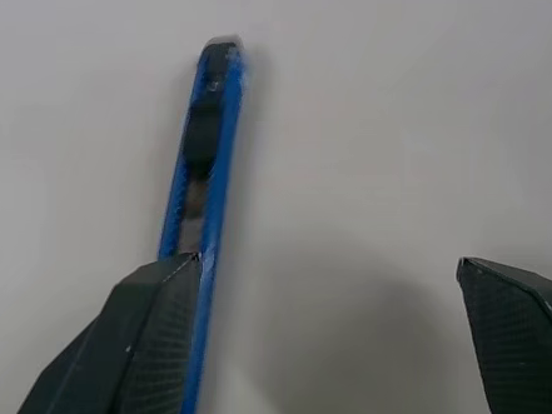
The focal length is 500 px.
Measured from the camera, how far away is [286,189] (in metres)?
0.14

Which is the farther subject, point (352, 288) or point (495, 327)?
point (352, 288)

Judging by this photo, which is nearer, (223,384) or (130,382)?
(130,382)

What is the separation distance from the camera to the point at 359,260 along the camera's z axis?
12.4cm

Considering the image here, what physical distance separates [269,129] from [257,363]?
74 millimetres

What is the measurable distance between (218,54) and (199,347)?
10.0 cm

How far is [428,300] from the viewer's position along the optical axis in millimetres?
112

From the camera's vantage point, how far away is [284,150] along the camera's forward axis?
0.492ft

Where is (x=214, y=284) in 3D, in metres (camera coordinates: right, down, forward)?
(-0.016, 0.020, 0.129)

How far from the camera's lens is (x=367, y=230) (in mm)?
129

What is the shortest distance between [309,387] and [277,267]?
0.03m

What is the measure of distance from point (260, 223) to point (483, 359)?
0.225ft

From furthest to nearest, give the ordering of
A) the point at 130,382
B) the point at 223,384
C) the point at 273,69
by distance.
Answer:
the point at 273,69 → the point at 223,384 → the point at 130,382

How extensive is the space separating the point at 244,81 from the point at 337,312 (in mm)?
89

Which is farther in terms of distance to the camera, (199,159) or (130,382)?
(199,159)

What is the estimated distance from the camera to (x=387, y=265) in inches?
4.77

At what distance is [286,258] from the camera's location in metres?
0.13

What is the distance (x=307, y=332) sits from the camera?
11.7cm

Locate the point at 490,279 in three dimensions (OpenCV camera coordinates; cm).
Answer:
(3.8, 1.3, 8.6)

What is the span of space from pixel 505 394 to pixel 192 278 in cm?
6.2

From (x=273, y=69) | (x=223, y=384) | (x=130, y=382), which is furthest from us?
(x=273, y=69)

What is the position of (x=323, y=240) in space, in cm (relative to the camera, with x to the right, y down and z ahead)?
(1.3, 0.9, 13.0)

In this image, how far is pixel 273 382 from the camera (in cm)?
11.2
